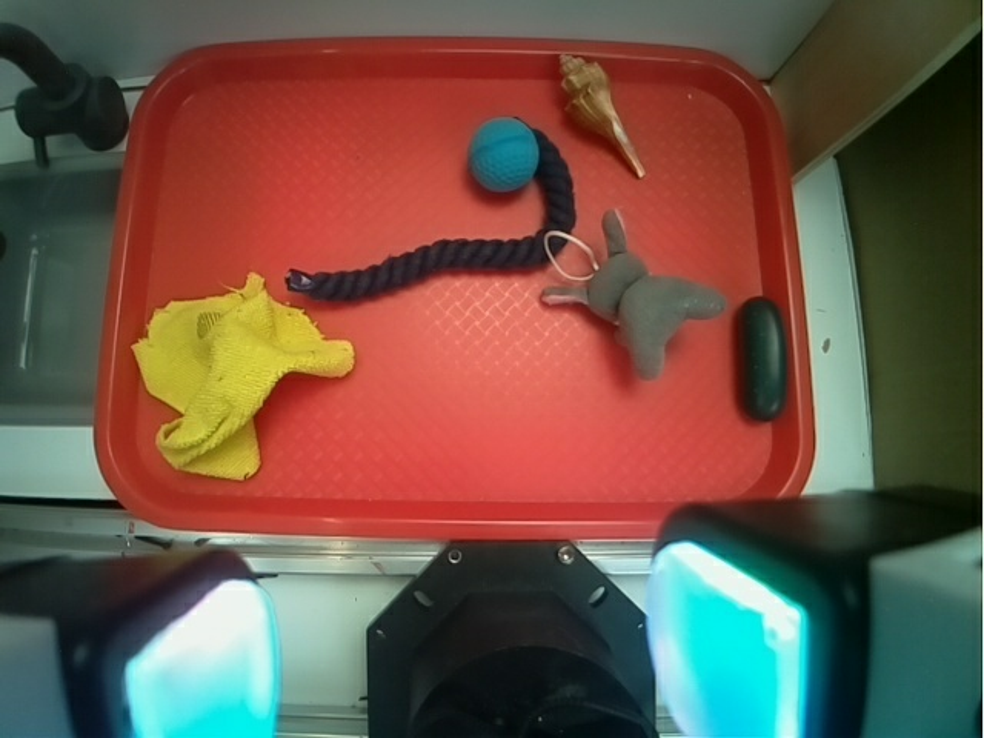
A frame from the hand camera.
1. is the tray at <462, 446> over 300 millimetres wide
Yes
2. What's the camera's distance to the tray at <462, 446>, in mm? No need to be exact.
294
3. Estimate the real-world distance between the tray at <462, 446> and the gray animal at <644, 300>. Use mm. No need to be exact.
128
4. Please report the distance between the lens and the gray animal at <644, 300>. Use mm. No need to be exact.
258
